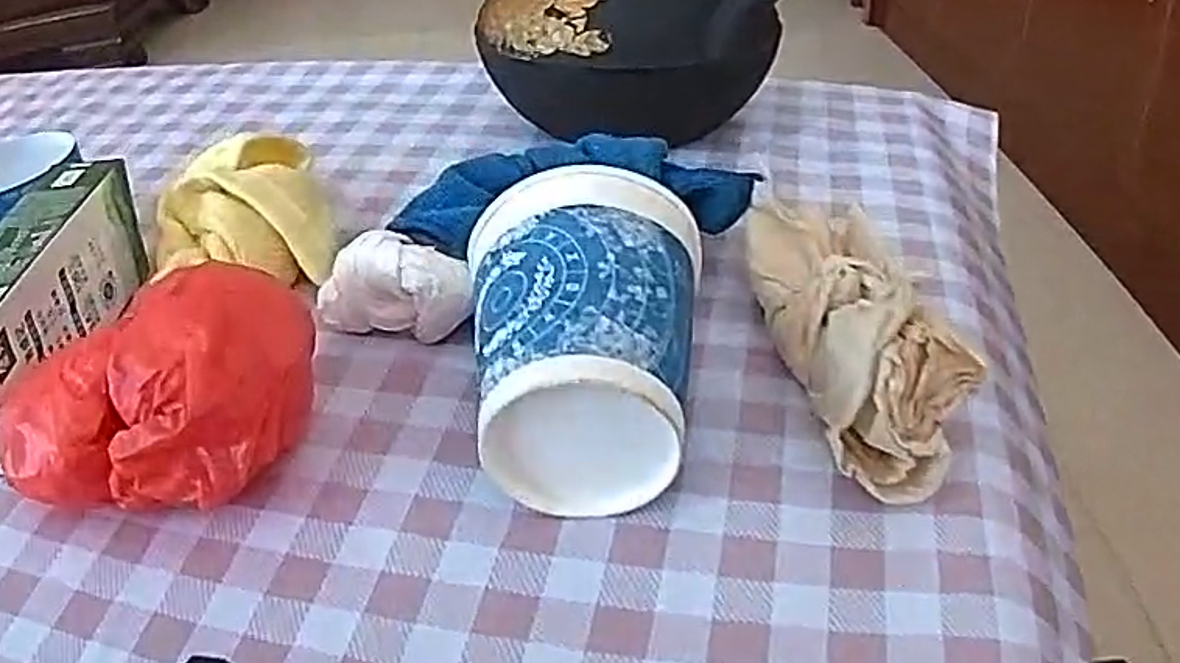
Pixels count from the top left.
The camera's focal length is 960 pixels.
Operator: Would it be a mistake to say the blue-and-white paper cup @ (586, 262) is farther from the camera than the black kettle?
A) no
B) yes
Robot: B) yes
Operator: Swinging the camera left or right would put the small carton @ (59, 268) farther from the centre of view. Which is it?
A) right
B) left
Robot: A) right
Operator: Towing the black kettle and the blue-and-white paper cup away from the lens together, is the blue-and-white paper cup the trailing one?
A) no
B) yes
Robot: B) yes
